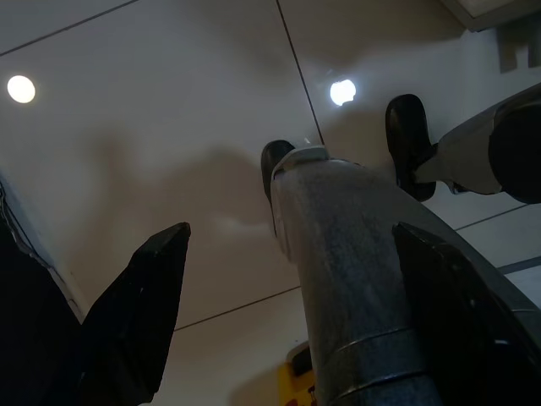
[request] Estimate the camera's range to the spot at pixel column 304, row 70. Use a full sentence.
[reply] The z-distance from the camera to the spot at pixel column 304, row 70 is 54.5 centimetres.
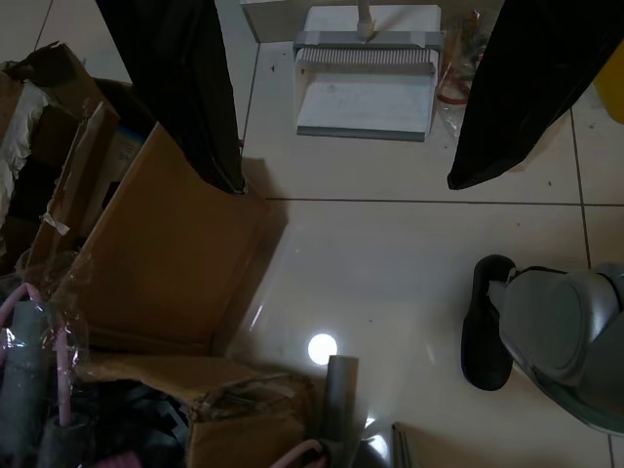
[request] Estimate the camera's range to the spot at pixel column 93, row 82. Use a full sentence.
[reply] The z-distance from the camera to the spot at pixel column 93, row 82 is 32.9 centimetres.
